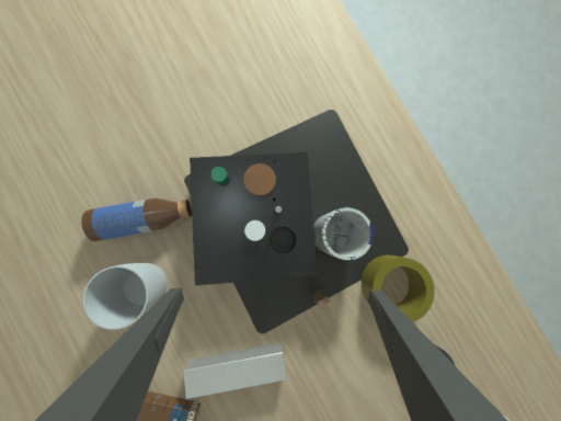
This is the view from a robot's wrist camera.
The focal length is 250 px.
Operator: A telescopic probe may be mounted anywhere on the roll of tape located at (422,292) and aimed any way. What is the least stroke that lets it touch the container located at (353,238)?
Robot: approximately 0.05 meters
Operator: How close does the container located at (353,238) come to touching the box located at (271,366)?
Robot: approximately 0.17 meters
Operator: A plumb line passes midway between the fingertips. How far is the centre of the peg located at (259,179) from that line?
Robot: approximately 0.12 meters
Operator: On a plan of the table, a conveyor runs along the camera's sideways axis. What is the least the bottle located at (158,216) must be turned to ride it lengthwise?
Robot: approximately 11°
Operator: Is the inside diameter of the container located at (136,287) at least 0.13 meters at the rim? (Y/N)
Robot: N
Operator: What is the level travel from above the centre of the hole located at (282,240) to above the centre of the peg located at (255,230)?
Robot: approximately 0.04 meters
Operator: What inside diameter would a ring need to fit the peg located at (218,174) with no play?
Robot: approximately 0.02 meters
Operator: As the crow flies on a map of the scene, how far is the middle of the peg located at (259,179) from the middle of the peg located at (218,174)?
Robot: approximately 0.06 meters
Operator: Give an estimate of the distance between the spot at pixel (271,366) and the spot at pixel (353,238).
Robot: approximately 0.24 meters
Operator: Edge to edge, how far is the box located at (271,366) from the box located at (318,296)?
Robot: approximately 0.09 meters
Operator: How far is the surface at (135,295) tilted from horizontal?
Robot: approximately 1°
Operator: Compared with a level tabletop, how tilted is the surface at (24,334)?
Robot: approximately 0°
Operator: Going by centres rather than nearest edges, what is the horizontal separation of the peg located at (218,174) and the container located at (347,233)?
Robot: approximately 0.21 meters
